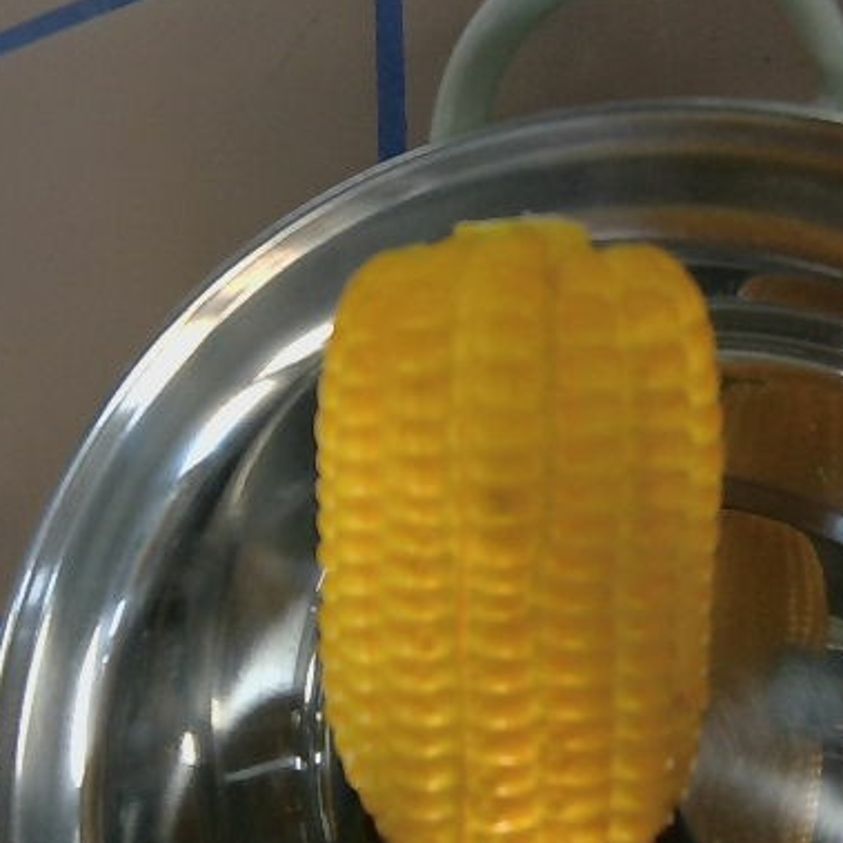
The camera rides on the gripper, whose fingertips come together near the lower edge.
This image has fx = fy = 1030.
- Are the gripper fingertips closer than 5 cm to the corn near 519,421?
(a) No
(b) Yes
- (a)
